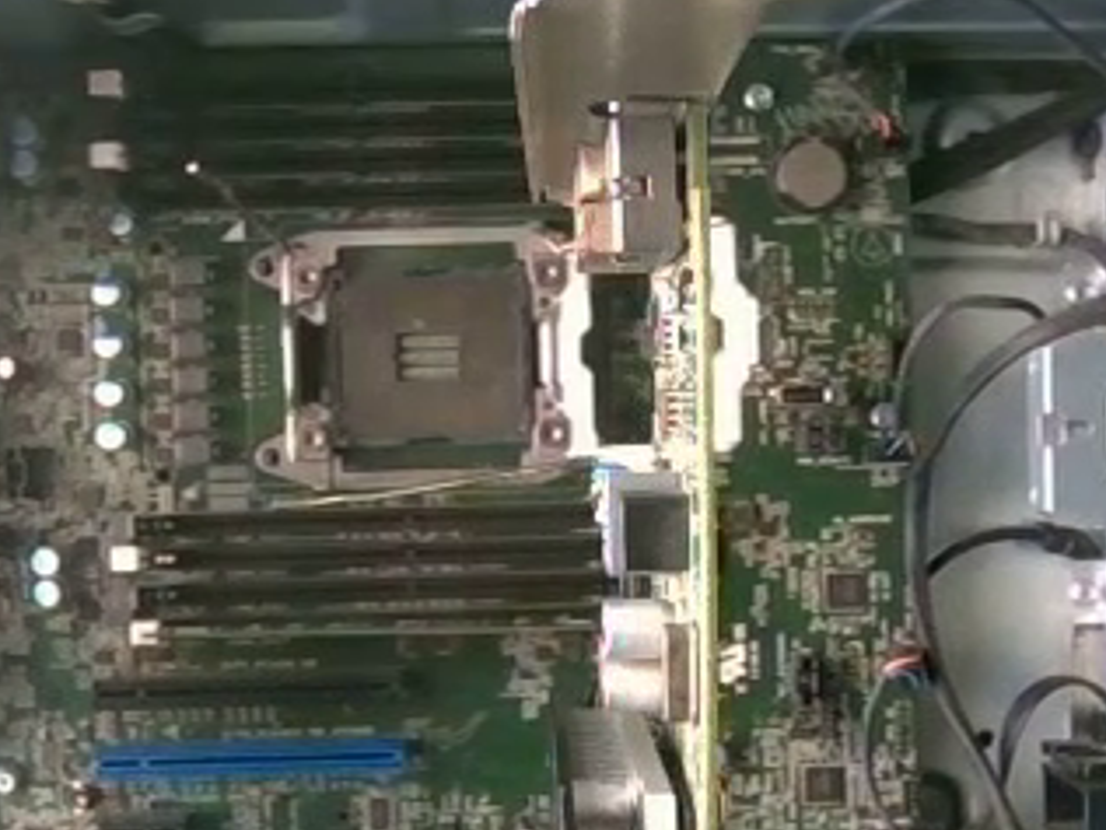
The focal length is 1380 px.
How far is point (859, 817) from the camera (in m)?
0.415
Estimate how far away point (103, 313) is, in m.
0.402
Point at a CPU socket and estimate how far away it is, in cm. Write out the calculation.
Pixel: (418, 330)
Edges: (286, 360), (559, 355)
Apparent size = sqrt((559 - 286)**2 + (360 - 355)**2) = 273 px
Actual size ~ 8.0 cm
Depth = focal length * actual size / apparent size = 1380 * 8.0 / 273 = 40.4 cm
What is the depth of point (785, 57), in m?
0.405
